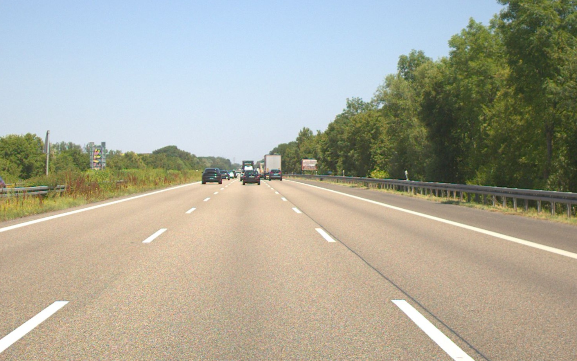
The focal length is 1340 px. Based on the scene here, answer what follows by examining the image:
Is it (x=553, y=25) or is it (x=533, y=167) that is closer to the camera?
(x=553, y=25)

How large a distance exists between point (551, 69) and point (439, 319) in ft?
136

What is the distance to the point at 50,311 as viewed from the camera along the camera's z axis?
13846 millimetres

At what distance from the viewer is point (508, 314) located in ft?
45.2

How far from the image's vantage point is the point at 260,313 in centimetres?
1376

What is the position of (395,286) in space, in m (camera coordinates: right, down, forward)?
(1.34, 1.33, 16.86)

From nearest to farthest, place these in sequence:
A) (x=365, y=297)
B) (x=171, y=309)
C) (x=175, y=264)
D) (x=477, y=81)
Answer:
(x=171, y=309), (x=365, y=297), (x=175, y=264), (x=477, y=81)

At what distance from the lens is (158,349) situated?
10960 mm

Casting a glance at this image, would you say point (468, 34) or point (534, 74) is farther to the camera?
point (468, 34)

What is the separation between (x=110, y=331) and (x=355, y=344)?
7.52 ft

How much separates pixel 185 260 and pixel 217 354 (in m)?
10.7

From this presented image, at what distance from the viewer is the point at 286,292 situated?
1607cm

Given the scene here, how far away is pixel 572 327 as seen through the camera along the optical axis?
12.7 meters

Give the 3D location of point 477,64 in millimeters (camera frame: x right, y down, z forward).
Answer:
(10020, -6139, 71408)

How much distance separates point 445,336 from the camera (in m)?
12.0

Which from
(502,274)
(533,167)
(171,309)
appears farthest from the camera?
(533,167)

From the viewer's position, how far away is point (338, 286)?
1705 cm

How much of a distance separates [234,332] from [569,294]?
534 centimetres

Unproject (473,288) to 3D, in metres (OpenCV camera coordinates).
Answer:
(2.30, 1.33, 16.73)

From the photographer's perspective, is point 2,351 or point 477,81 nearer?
point 2,351

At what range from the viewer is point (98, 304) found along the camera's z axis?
14622 millimetres

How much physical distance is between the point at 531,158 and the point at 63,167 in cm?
2117

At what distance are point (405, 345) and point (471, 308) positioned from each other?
3108 millimetres
